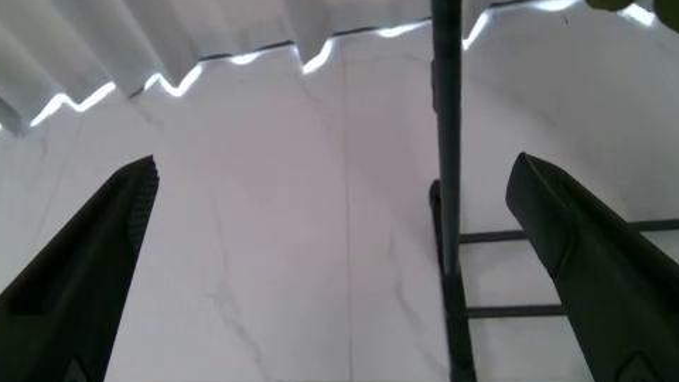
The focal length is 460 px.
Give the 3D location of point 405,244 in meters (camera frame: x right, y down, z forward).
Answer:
(0.127, 0.106, 0.926)

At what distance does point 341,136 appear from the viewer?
110.5 centimetres

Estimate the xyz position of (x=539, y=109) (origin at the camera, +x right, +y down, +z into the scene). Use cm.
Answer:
(43.7, -18.0, 104.7)

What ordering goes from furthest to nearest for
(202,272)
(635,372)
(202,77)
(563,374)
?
(202,77)
(202,272)
(563,374)
(635,372)

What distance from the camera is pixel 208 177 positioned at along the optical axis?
1114 millimetres

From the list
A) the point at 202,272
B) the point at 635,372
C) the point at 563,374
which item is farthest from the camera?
the point at 202,272

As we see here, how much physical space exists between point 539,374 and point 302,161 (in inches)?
25.02

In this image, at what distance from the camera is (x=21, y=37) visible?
1141 mm

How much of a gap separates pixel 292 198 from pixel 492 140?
458 millimetres

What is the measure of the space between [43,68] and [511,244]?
1.302m

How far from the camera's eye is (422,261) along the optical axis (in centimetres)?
90.2

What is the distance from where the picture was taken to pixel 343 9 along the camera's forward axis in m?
1.226

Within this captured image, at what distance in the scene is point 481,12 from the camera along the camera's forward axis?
1.186 metres

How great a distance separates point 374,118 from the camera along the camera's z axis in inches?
44.08

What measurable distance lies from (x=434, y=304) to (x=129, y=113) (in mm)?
1014

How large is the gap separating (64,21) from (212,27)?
0.386m

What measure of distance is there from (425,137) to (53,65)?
1060mm

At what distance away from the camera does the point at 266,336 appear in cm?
87.0

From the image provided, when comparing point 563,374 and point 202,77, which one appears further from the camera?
point 202,77

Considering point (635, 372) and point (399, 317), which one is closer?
point (635, 372)

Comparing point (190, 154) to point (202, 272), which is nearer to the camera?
point (202, 272)

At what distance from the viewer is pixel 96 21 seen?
1.134m

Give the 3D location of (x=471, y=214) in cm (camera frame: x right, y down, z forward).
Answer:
(25.9, 4.7, 93.8)
